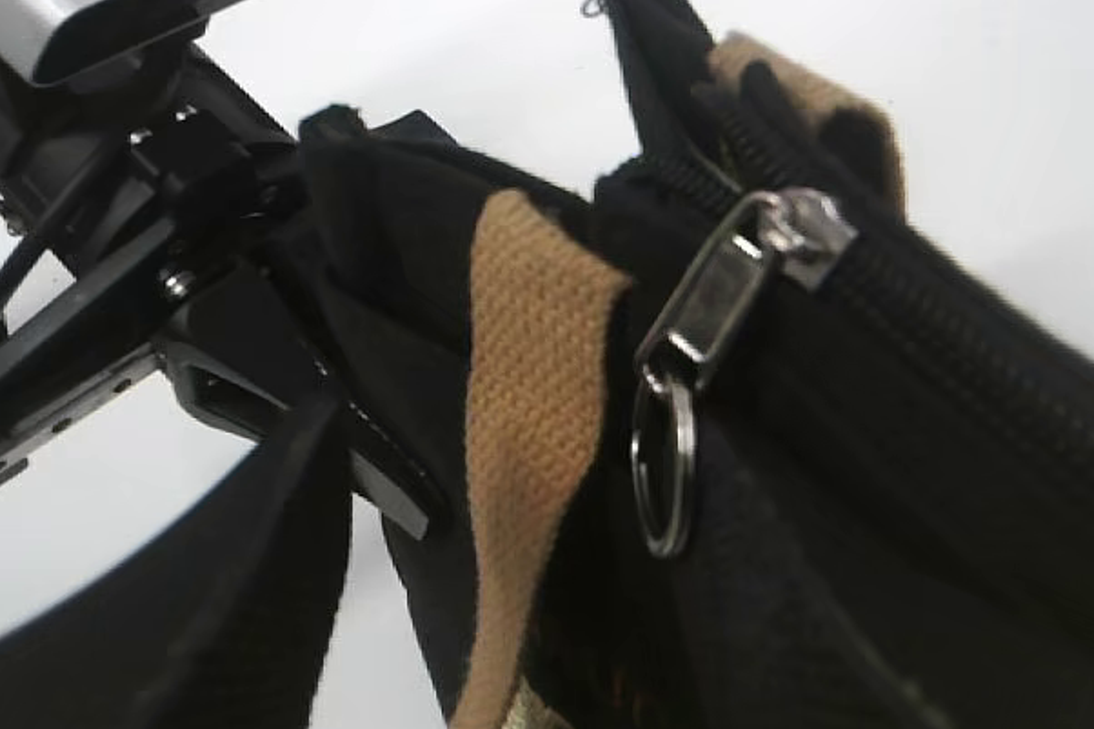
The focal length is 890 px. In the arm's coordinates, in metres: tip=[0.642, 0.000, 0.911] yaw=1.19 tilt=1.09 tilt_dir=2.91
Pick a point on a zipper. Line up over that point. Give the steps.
Zipper: pixel (736, 284)
Where the gripper would land: (536, 505)
Offset right in the picture ≈ 0.033 m
Offset up in the picture ≈ 0.010 m
Picture right, in the arm's axes = (cos(yaw), sin(yaw)) = (cos(1.19), sin(1.19)) = (0.372, 0.928)
Picture up, in the arm's axes = (-sin(yaw), cos(yaw)) = (-0.928, 0.372)
Move = offset right × picture right + offset up × picture up = 0.033 × (0.372, 0.928) + 0.010 × (-0.928, 0.372) = (0.003, 0.034) m
New position = tip + move = (0.642, 0.000) + (0.003, 0.034) = (0.645, 0.034) m
Length of the move = √(0.003² + 0.034²) = 0.034 m
Lined up already (within 0.02 m)? 0.034 ≥ 0.02, so no
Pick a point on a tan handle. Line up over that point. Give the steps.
Tan handle: pixel (527, 406)
Where the gripper would land: (536, 505)
Offset right in the picture ≈ 0.001 m
Offset up in the picture ≈ 0.012 m
Picture right, in the arm's axes = (cos(yaw), sin(yaw)) = (cos(1.19), sin(1.19)) = (0.372, 0.928)
Picture up, in the arm's axes = (-sin(yaw), cos(yaw)) = (-0.928, 0.372)
Move = offset right × picture right + offset up × picture up = 0.001 × (0.372, 0.928) + 0.012 × (-0.928, 0.372) = (-0.011, 0.005) m
New position = tip + move = (0.642, 0.000) + (-0.011, 0.005) = (0.631, 0.005) m
Length of the move = √((-0.011)² + 0.005²) = 0.012 m
Lined up already (within 0.02 m)? 0.012 < 0.02, so yes
